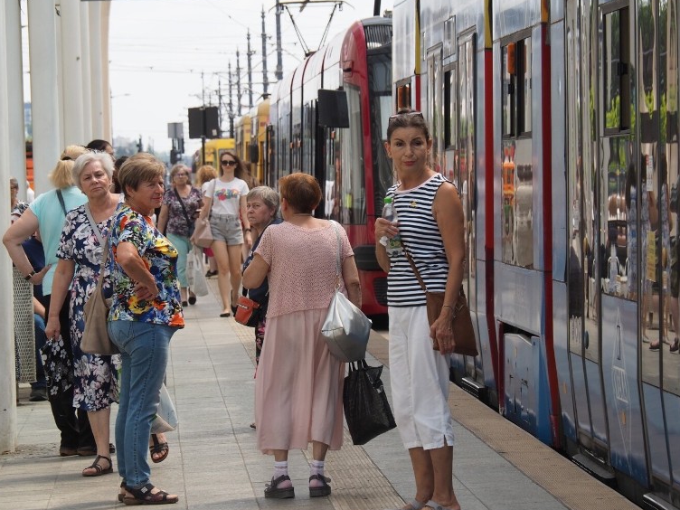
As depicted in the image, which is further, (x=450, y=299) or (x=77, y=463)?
(x=77, y=463)

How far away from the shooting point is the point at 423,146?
19.2 ft

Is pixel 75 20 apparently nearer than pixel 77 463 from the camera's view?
No

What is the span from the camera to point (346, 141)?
14.5 metres

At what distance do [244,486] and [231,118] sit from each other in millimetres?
71749

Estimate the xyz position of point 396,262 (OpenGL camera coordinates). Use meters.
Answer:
(0.23, -0.03, -5.90)

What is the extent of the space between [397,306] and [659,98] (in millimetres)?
1352

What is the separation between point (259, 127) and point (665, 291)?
81.5 ft

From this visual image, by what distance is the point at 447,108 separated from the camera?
9917 mm

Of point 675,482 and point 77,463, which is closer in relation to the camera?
point 675,482

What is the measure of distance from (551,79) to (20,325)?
12.9 ft

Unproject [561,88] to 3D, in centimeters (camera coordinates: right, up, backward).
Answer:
(108, 82, -700)

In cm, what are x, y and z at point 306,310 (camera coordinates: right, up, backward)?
(-16, -26, -664)

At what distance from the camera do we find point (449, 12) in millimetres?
9678

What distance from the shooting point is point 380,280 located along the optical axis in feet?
46.0

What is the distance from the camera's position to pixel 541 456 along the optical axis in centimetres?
720

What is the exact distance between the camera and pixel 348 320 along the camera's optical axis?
21.2 ft

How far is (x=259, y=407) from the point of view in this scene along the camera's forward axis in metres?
6.72

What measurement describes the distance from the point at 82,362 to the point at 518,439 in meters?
2.35

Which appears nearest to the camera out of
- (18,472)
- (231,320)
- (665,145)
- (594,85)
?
(665,145)

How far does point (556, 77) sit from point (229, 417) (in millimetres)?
3302

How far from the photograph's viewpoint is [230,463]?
7.52 meters

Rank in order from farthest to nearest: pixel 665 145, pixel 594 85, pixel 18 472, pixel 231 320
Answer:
pixel 231 320 → pixel 18 472 → pixel 594 85 → pixel 665 145
